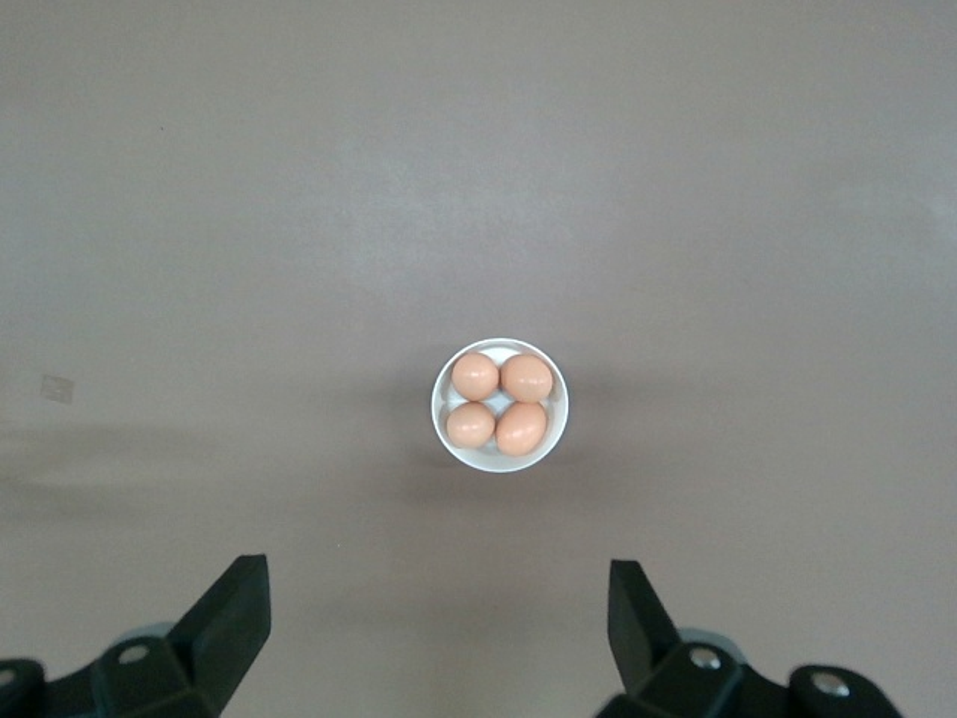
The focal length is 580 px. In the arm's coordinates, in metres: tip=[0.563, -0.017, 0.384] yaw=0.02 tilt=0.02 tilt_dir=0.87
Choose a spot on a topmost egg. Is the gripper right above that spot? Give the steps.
Topmost egg: at (473, 373)
Where the gripper would land: (460, 391)
Gap right in the image ≈ 0.010 m
Gap up in the image ≈ 0.016 m
Image right, in the arm's axes = (cos(yaw), sin(yaw)) = (cos(0.02), sin(0.02)) = (1.000, 0.020)
Image up, in the arm's axes = (-sin(yaw), cos(yaw)) = (-0.020, 1.000)
Move = gap right × image right + gap up × image up = 0.010 × (1.000, 0.020) + 0.016 × (-0.020, 1.000) = (0.010, 0.016) m
Target = tip + move = (0.563, -0.017) + (0.010, 0.016) = (0.573, -0.001) m
Length of the move = √(0.010² + 0.016²) = 0.019 m
Lined up (within 0.02 m)? 0.019 < 0.02, so yes
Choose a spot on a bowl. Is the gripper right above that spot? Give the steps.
Bowl: at (486, 456)
Where the gripper would land: (460, 391)
Gap right in the image ≈ 0.022 m
Gap up in the image ≈ -0.062 m
Image right, in the arm's axes = (cos(yaw), sin(yaw)) = (cos(0.02), sin(0.02)) = (1.000, 0.020)
Image up, in the arm's axes = (-sin(yaw), cos(yaw)) = (-0.020, 1.000)
Move = gap right × image right + gap up × image up = 0.022 × (1.000, 0.020) + (-0.062) × (-0.020, 1.000) = (0.023, -0.062) m
Target = tip + move = (0.563, -0.017) + (0.023, -0.062) = (0.586, -0.079) m
Length of the move = √(0.023² + (-0.062)²) = 0.066 m
Lined up (within 0.02 m)? 0.066 ≥ 0.02, so no
